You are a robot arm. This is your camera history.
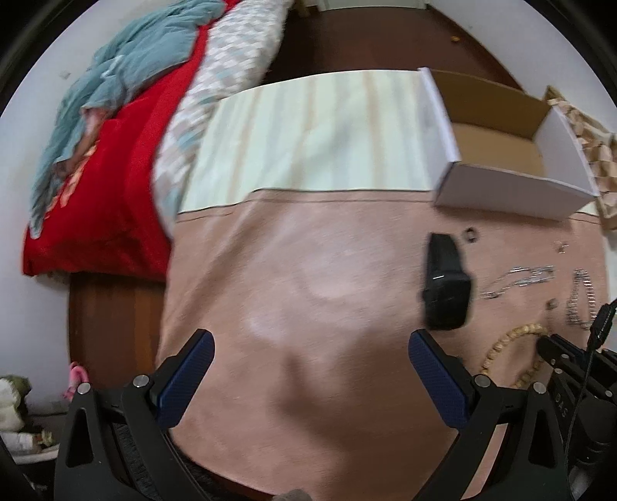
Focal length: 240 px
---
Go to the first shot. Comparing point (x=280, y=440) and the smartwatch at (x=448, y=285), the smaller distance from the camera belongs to the smartwatch at (x=448, y=285).
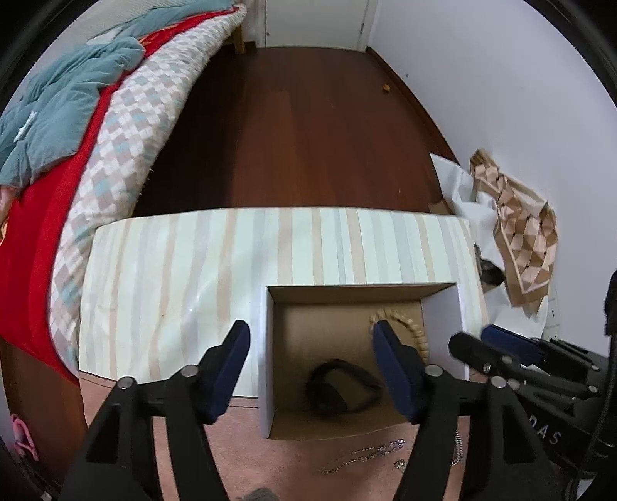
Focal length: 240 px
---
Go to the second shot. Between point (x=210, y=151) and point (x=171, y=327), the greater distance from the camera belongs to point (x=210, y=151).
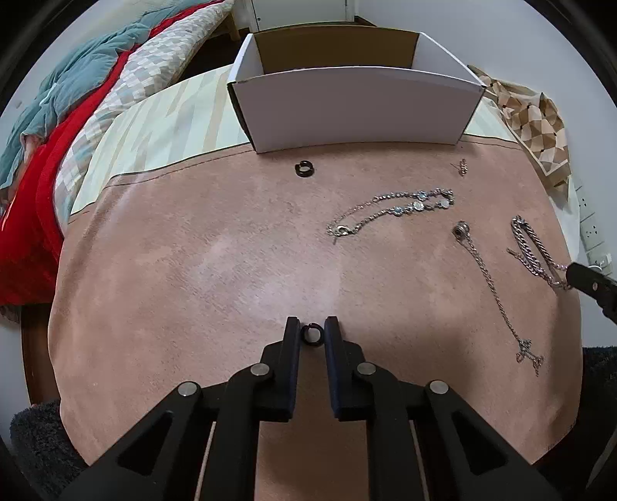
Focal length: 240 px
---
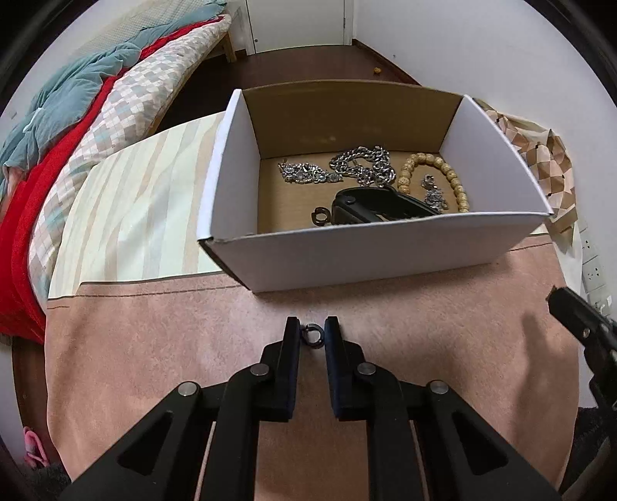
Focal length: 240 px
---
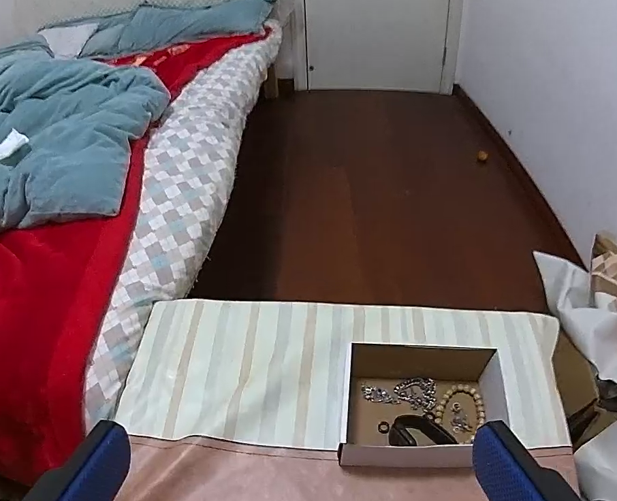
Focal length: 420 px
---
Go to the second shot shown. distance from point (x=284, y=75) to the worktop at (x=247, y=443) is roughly 1.658 meters
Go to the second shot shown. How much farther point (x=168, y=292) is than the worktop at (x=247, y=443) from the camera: 0.047 meters.
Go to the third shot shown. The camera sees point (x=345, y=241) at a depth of 0.146 meters.
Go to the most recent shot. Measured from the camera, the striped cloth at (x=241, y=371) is 0.504 meters away.
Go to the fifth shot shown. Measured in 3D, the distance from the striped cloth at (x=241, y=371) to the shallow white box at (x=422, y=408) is 0.228 meters.
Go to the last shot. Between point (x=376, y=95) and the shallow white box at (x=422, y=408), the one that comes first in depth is the shallow white box at (x=422, y=408).
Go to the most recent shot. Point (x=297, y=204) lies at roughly 1.506 meters from the camera.
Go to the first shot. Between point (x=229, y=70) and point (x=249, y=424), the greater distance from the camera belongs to point (x=229, y=70).
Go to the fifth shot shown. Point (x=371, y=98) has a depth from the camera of 2.252 meters.
